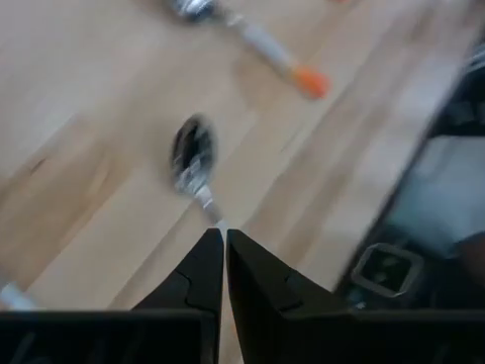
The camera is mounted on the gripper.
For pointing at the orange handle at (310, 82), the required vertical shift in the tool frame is up.
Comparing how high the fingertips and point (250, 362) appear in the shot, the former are higher.
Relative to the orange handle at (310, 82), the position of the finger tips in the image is lower.
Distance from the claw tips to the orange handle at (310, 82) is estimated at 192 millimeters.
